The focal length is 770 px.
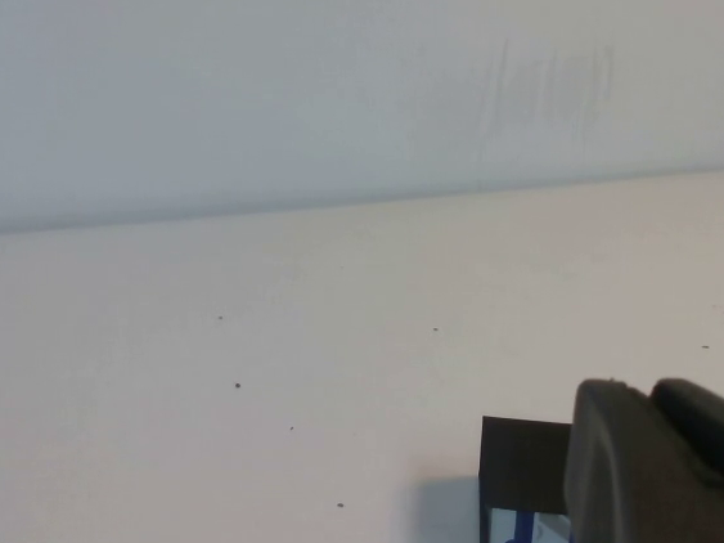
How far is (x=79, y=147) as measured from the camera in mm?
674

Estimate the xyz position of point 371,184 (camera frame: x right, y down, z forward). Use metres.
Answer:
(0.009, -0.086, 0.767)

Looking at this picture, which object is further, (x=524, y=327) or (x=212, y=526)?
(x=524, y=327)

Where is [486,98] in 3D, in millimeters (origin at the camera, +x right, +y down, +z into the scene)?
(119, -165, 746)

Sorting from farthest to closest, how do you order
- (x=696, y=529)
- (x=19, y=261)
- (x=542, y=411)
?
1. (x=19, y=261)
2. (x=542, y=411)
3. (x=696, y=529)

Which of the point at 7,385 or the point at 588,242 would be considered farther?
the point at 588,242

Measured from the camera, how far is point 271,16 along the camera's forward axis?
25.86 inches

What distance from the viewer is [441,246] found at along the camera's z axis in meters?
0.683

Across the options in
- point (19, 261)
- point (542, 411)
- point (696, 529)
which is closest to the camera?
point (696, 529)

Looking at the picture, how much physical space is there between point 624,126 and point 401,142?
0.232 meters

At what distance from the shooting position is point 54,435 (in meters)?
0.434

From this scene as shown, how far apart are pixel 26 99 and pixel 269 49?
0.206 meters

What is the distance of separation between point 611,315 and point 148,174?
41.6 centimetres

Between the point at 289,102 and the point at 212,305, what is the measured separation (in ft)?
0.730

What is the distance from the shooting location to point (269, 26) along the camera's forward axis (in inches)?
26.02

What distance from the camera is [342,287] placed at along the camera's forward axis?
0.606 m

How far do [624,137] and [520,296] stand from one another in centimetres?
30.4

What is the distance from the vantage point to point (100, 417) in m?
0.449

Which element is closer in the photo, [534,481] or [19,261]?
[534,481]

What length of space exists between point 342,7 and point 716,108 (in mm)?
415

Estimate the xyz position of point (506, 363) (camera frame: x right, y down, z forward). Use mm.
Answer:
(93, 60, 505)

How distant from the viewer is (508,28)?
71.4cm

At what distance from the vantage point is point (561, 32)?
2.386 feet
